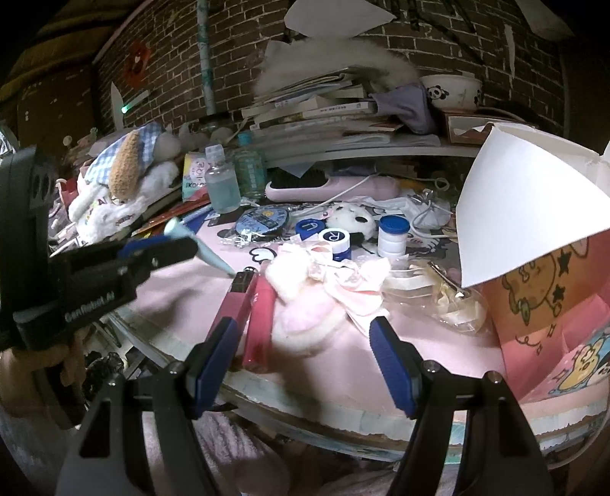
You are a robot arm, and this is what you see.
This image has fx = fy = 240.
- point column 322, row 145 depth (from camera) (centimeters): 32.6
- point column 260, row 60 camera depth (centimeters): 44.3
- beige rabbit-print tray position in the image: No beige rabbit-print tray in view.
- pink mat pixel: column 179, row 289
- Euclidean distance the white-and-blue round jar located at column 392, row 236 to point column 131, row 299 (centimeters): 20.3
